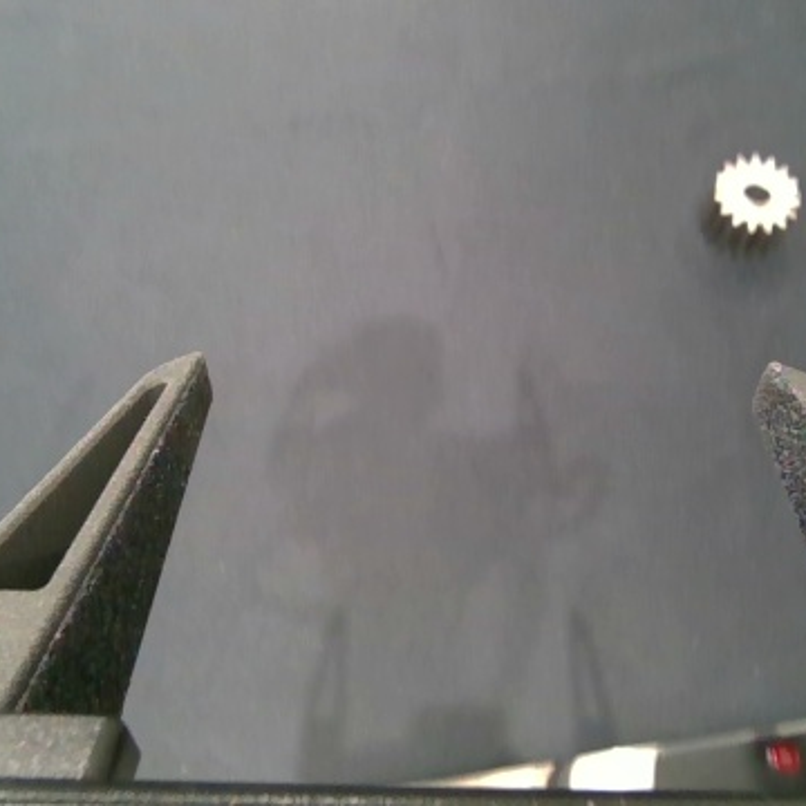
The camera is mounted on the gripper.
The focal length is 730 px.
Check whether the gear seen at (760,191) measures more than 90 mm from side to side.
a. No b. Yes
a.

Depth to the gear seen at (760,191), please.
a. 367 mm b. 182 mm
a.

